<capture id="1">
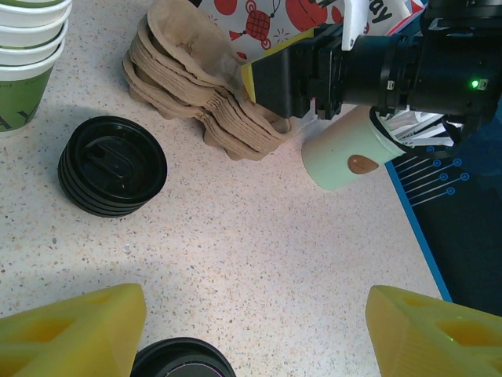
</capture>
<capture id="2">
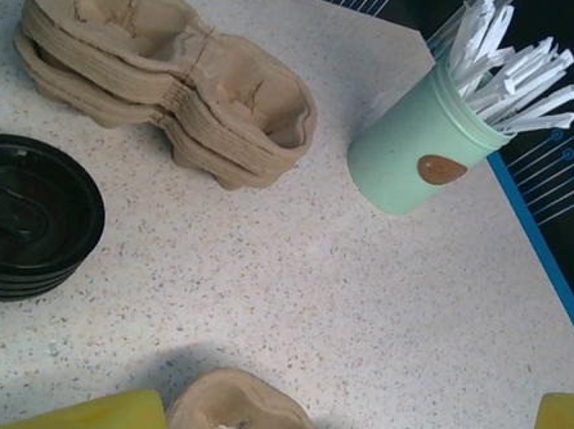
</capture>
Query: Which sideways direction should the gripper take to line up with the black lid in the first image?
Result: left
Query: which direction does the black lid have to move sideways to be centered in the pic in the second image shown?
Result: right
